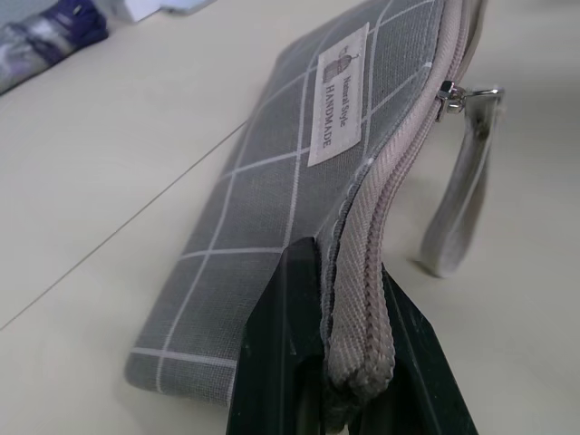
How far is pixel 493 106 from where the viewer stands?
9.0 centimetres

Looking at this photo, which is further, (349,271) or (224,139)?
(224,139)

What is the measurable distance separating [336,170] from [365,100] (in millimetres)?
25

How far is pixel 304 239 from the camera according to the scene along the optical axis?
3.70 inches

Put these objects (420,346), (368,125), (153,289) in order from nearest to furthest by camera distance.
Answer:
(420,346) < (368,125) < (153,289)

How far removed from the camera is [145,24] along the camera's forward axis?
440mm

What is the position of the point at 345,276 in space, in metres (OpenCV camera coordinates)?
(0.010, 0.011, 0.065)

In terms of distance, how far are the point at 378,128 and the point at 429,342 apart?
2.39 inches

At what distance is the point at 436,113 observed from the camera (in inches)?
3.54

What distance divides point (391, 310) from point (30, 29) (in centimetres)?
50.6

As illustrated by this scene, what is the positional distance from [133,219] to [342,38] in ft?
0.445

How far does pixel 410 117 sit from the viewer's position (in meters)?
0.087

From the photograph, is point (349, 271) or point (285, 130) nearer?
point (349, 271)

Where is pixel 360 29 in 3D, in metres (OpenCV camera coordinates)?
(0.027, -0.073, 0.136)

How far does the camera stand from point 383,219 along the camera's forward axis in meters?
0.071

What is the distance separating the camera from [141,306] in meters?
0.143

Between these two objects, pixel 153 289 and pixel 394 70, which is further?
pixel 153 289

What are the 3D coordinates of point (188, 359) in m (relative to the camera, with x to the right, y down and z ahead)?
(-0.033, 0.046, 0.116)

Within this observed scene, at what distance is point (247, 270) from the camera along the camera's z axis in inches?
4.82

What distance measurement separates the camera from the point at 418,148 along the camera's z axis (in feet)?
0.283

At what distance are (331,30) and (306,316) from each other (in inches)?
5.44

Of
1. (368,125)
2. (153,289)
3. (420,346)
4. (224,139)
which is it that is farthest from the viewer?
(224,139)
